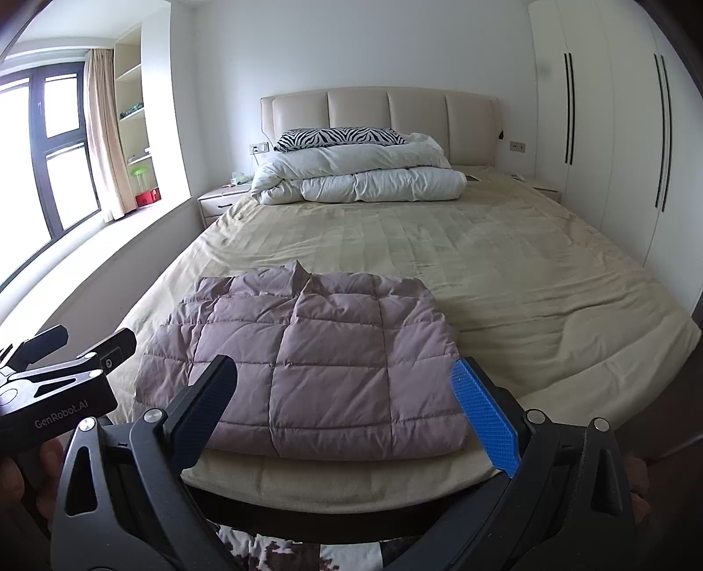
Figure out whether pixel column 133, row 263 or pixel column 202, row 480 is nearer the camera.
pixel column 202, row 480
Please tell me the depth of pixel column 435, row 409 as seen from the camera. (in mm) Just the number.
279
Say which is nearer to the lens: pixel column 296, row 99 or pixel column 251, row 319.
pixel column 251, row 319
